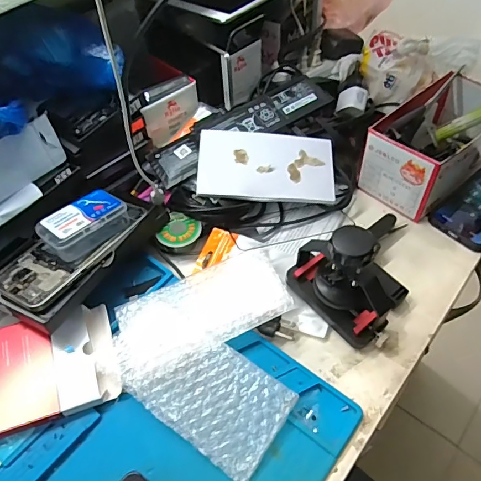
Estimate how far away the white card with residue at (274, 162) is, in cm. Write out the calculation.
Endpoints: (197, 165), (333, 173)
Real size ≈ 16.8 cm
Size in the image = √((333 − 197)² + (173 − 165)²) = 136 px
Focal length ≈ 430 px
Distance = focal length × real size ÷ size in the image = 430 × 16.8 ÷ 136 = 53.1 cm
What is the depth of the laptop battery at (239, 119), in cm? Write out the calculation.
Endpoints: (153, 171), (316, 84)
Real size ≈ 24.1 cm
Size in the image = √((316 − 153)² + (171 − 84)²) = 185 px
Distance = focal length × real size ÷ size in the image = 430 × 24.1 ÷ 185 = 56.0 cm
